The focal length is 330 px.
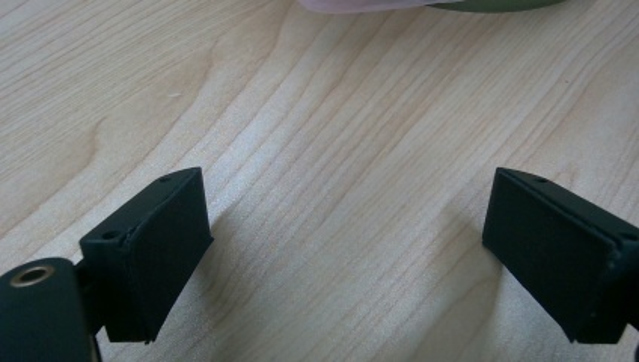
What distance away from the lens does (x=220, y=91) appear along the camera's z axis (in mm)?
125

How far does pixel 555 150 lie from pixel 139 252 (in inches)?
5.12

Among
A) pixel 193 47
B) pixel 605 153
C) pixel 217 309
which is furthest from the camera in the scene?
pixel 193 47

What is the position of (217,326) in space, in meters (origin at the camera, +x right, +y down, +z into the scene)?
(-0.028, 0.041, 0.091)

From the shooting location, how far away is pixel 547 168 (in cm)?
11.1

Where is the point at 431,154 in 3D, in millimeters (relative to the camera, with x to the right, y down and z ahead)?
(39, -9, 113)

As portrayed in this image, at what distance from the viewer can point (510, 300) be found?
0.093m

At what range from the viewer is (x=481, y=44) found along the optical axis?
0.444ft

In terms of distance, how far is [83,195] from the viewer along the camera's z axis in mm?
107

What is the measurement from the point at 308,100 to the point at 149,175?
0.202 ft

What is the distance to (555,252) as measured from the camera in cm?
6.9

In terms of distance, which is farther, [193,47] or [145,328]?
[193,47]

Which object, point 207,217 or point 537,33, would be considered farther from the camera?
point 537,33

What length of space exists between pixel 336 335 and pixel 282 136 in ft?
0.218

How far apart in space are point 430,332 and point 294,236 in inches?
1.85

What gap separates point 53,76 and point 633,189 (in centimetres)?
21.5

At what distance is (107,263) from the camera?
0.191 ft

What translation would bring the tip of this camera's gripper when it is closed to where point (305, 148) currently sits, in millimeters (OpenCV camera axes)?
(-15, -19, 1)

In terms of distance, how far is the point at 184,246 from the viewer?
0.077m

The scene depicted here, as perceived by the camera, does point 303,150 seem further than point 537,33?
No

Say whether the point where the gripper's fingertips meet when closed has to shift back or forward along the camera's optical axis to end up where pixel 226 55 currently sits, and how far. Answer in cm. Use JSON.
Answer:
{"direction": "forward", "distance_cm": 1.9}

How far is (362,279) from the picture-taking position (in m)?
0.096

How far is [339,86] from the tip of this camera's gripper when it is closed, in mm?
45

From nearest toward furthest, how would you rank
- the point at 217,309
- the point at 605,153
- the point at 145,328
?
the point at 145,328, the point at 217,309, the point at 605,153

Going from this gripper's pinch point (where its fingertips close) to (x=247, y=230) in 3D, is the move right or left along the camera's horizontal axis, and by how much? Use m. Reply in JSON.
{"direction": "left", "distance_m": 0.032}

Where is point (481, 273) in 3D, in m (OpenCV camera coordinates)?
(0.048, 0.027, 0.096)

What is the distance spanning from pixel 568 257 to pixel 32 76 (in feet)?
0.607
